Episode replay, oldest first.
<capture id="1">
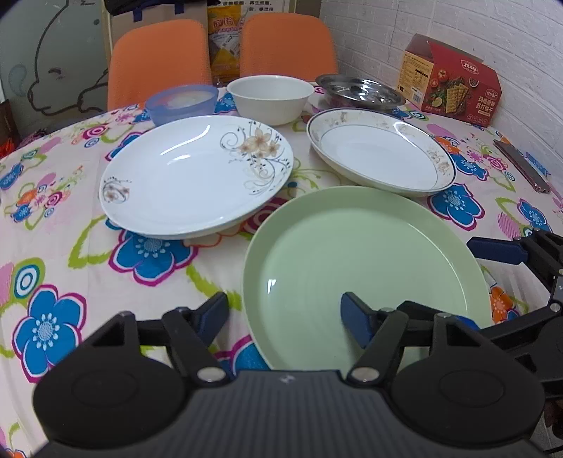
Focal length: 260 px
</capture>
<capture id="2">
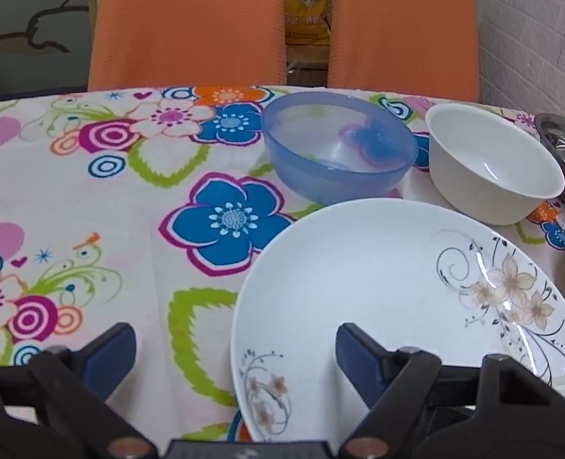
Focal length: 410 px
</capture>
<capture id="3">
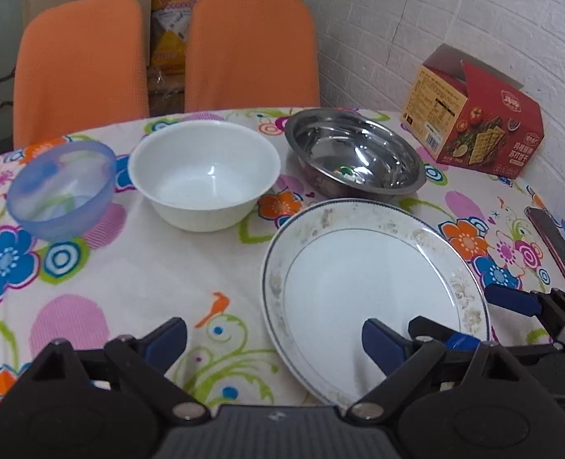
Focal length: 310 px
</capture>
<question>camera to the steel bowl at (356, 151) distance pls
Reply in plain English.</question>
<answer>The camera is separated from the steel bowl at (356, 151) by 31.7cm.</answer>
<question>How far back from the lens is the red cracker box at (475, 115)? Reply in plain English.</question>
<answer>Seen from the camera, the red cracker box at (475, 115) lies at a depth of 33.4cm.</answer>
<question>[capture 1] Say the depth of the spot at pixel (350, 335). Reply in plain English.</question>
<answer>The camera's distance to the spot at pixel (350, 335) comes out to 15.5cm.</answer>
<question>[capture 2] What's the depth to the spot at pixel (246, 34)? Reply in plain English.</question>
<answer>The spot at pixel (246, 34) is at a depth of 69.1cm.</answer>
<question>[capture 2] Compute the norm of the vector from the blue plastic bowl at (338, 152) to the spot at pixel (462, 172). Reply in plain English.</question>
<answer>The 3D distance between the blue plastic bowl at (338, 152) and the spot at pixel (462, 172) comes to 9.7cm.</answer>
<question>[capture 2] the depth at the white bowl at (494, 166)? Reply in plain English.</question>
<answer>The z-distance from the camera to the white bowl at (494, 166) is 30.8cm.</answer>
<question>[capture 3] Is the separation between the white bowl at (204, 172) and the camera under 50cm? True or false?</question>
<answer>True</answer>
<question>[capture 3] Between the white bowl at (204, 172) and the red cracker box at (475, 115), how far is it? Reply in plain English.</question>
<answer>The Euclidean distance from the red cracker box at (475, 115) to the white bowl at (204, 172) measures 35.5cm.</answer>
